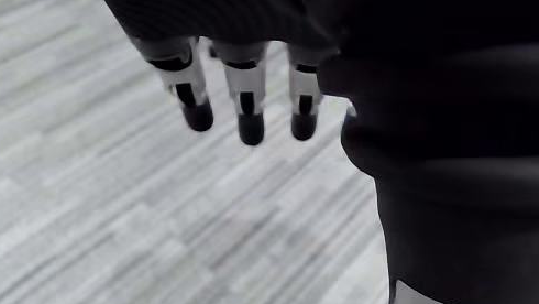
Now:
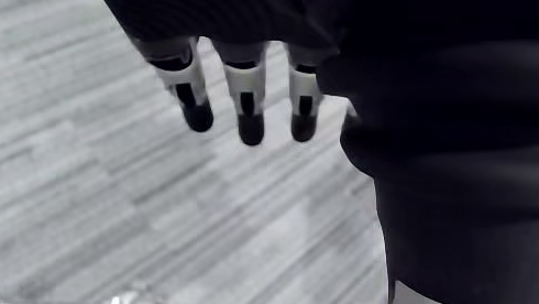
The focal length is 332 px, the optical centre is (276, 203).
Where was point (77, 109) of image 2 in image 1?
[147, 189]
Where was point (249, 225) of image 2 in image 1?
[326, 272]
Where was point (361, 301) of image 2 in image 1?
out of view
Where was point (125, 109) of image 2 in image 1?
[189, 181]
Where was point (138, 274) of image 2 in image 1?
out of view
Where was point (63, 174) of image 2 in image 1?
[143, 252]
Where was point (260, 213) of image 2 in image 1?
[335, 258]
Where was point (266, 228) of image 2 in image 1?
[346, 273]
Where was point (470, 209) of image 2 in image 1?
on the gripper
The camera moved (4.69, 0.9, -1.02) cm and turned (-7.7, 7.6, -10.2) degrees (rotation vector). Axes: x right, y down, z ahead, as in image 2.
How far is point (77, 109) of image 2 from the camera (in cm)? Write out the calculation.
Same point in image 1: (147, 189)
Lens distortion: small
With the camera's turn undone = (147, 189) rotated by (7.7, -7.6, 10.2) degrees = (99, 113)
Disparity in x = 99 - 77 = 22 px
Pixels from centre = 99 - 276 = -177 px
Depth = (focal length * move right - pixels from centre * move ahead) / disparity = (332 * 4.69 - (-177) * (-1.02)) / 22 = (1557.08 - 180.54) / 22 = 1376.54 / 22 = 62.6 cm
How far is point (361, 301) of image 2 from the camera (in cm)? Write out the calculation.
Same point in image 1: out of view, so can't triangulate
Depth by eye ≈ 63.0 cm
